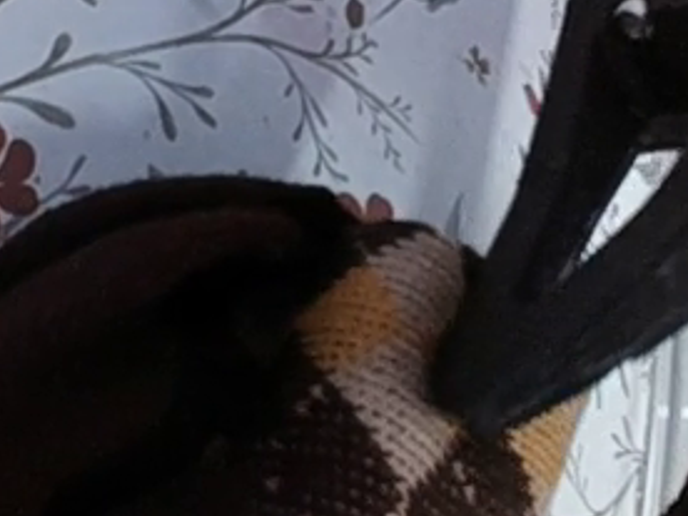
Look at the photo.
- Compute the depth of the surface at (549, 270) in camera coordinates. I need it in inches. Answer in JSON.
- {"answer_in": 4.2}
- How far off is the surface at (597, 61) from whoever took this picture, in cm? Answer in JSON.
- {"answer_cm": 12.0}
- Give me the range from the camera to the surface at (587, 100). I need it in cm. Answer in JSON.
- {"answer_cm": 11.8}
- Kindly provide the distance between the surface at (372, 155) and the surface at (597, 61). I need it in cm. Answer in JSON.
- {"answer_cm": 5.6}
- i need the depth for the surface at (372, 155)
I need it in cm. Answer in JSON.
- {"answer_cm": 16.5}
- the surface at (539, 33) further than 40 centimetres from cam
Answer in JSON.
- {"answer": false}
